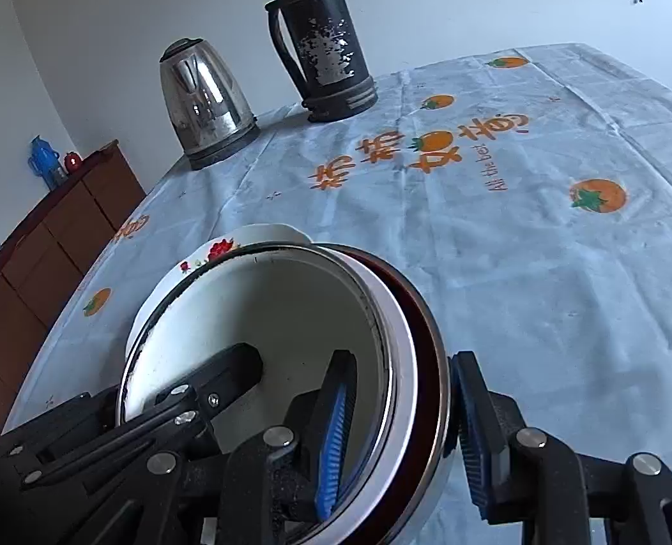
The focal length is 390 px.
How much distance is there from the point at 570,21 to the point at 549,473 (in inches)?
81.93

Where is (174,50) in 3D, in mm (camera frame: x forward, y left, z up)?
(602, 317, 402)

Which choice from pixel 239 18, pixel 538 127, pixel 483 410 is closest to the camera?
pixel 483 410

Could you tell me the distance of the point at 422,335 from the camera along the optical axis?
106mm

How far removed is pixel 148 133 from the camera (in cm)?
217.8

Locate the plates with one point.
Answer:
(243, 243)

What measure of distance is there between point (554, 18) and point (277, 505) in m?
2.075

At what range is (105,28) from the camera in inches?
66.99

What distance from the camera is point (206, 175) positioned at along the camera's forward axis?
2.195 feet

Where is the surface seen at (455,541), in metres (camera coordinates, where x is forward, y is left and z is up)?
(0.151, -0.052, -0.132)

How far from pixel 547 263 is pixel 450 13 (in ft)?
5.788

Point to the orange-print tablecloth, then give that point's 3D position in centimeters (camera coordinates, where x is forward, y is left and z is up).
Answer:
(586, 268), at (23.5, -17.5, 0.2)

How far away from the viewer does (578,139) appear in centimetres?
35.7

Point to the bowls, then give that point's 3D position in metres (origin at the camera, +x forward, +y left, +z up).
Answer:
(267,331), at (0.156, 0.028, -0.024)

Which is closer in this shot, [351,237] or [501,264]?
[501,264]

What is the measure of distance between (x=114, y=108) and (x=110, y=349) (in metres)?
2.362

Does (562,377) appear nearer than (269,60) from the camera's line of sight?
Yes

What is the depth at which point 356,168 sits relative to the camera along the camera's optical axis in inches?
18.43

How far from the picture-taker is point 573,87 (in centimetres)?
45.8

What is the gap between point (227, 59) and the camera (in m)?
1.788
